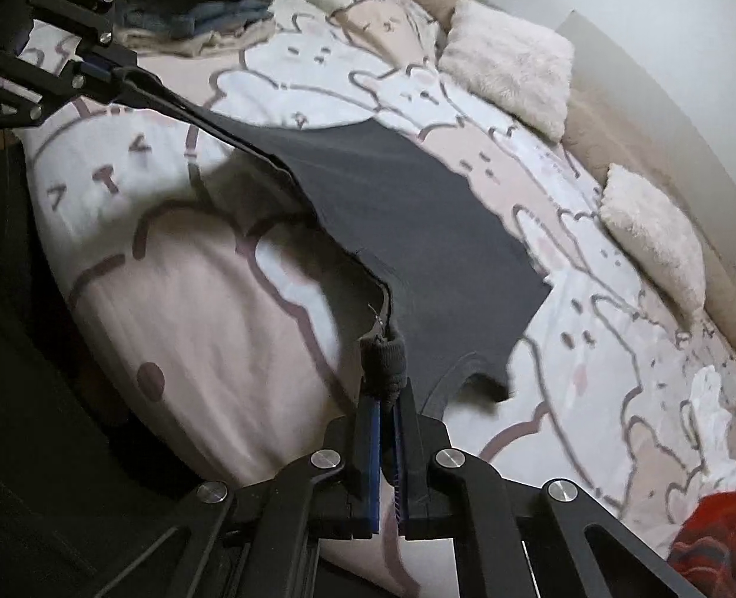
Depth check: which is nearer the camera, the spot at pixel x=441, y=592 or the spot at pixel x=662, y=223?
A. the spot at pixel x=662, y=223
B. the spot at pixel x=441, y=592

B

The spot at pixel x=528, y=64 to the spot at pixel x=287, y=432, how far?
A. 994 mm
B. 561 mm

A

Which one is closer to the lens, the spot at pixel x=425, y=497 or the spot at pixel x=528, y=64, in this image?
A. the spot at pixel x=528, y=64
B. the spot at pixel x=425, y=497

B

From the spot at pixel x=425, y=497, how far is the spot at pixel x=441, y=592?
A. 1827 mm
B. 426 mm
C. 882 mm
D. 205 mm

D

I want to know how far the spot at pixel x=326, y=469 is from the camera.
A. 114 mm
B. 75 mm

B

Calculate the distance from the spot at pixel x=662, y=223 to the spot at pixel x=326, y=469.
A. 1930 mm
B. 894 mm

B

Tell me the distance from the viewpoint to the spot at pixel x=546, y=190.
A. 344 mm
B. 2141 mm
C. 1164 mm
D. 633 mm

D

